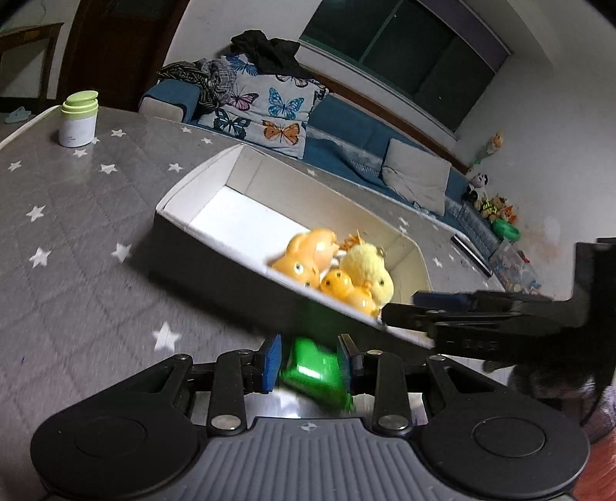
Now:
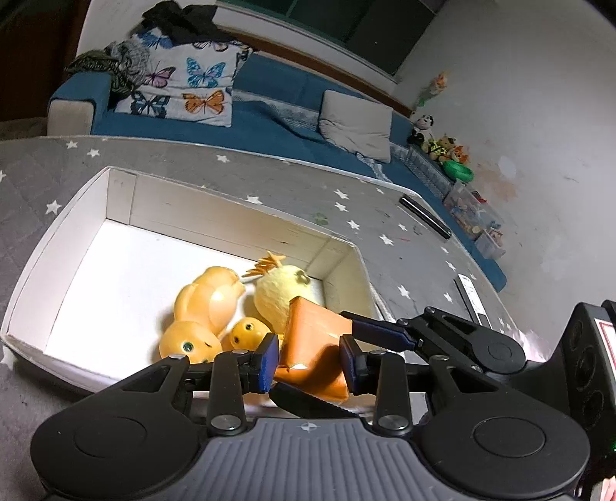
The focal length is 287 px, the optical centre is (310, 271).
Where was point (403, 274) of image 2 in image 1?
[450, 290]
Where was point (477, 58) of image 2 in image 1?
[531, 120]
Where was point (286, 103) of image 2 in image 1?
[354, 146]
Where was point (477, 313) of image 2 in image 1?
hidden
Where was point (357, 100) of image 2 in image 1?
[419, 152]
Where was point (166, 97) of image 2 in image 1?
[247, 120]
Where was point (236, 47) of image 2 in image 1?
[315, 85]
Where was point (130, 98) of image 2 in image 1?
[214, 114]
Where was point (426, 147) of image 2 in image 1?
[478, 204]
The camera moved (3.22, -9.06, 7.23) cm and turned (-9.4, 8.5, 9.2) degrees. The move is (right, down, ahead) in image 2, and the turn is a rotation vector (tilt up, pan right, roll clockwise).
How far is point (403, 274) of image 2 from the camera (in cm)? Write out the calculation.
Match in image 1: (450, 290)
Lens distortion: too large to triangulate
Depth by eye ≈ 45.9 cm
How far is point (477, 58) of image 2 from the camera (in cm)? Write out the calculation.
Match in image 1: (531, 120)
Lens distortion: too large to triangulate
Depth by eye ≈ 170.1 cm
